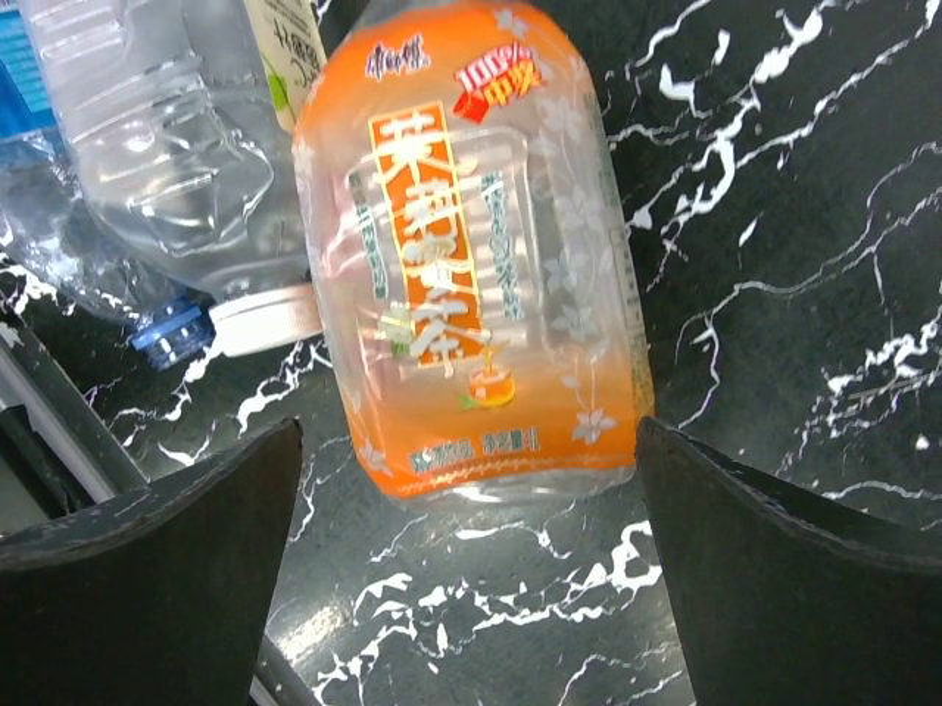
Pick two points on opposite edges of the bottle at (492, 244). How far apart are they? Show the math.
Actual size: about 9.7 cm
Edges: (314, 280), (623, 219)
Size in the image = sqrt((623 - 314)^2 + (280 - 219)^2) = 315 px
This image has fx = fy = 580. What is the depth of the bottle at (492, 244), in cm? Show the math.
Distance = focal length * actual size / size in the image = 580 * 9.7 / 315 = 17.9 cm
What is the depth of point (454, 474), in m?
0.17
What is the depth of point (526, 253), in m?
0.16
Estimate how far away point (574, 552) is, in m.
0.25
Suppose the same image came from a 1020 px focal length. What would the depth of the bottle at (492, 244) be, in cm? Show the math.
Distance = focal length * actual size / size in the image = 1020 * 9.7 / 315 = 31.4 cm
